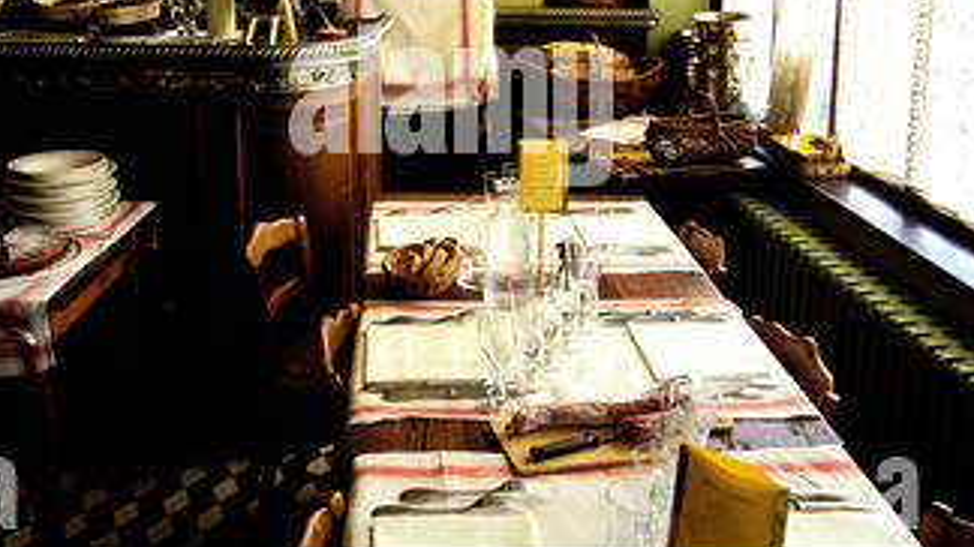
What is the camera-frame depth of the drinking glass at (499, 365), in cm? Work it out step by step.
Edges: (489, 308), (503, 407)
True size across the line of sight: about 18.2 cm
Size in pixels = sqrt((503 - 489)^2 + (407 - 308)^2) = 100 px
Focal length: about 970 px
Depth = focal length * true size / size in pixels = 970 * 18.2 / 100 = 176.5 cm
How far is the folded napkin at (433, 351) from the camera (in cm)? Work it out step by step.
Edges: (363, 360), (484, 354)
True size across the line of sight: about 23.8 cm
Size in pixels = sqrt((484 - 363)^2 + (360 - 354)^2) = 121 px
Depth = focal length * true size / size in pixels = 970 * 23.8 / 121 = 190.8 cm
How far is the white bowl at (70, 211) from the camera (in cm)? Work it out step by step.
Edges: (10, 214), (120, 207)
True size across the line of sight: about 29.4 cm
Size in pixels = sqrt((120 - 10)^2 + (214 - 207)^2) = 110 px
Depth = focal length * true size / size in pixels = 970 * 29.4 / 110 = 259.3 cm
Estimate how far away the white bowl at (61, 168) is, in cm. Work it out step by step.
Edges: (5, 172), (117, 165)
True size across the line of sight: about 31.0 cm
Size in pixels = sqrt((117 - 5)^2 + (172 - 165)^2) = 112 px
Depth = focal length * true size / size in pixels = 970 * 31.0 / 112 = 268.5 cm
